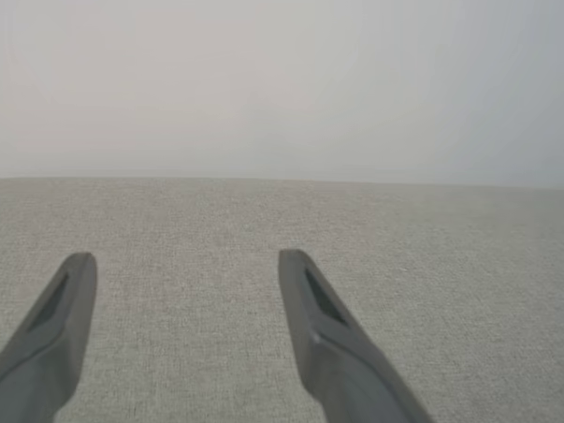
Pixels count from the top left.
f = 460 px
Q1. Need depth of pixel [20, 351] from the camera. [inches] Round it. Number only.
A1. 3

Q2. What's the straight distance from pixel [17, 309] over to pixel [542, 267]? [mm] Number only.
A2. 375

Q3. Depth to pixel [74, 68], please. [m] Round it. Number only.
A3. 0.54

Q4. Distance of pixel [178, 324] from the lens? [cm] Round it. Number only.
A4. 28

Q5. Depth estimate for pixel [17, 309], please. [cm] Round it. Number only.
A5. 28

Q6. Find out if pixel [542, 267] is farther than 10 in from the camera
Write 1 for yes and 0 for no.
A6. 1

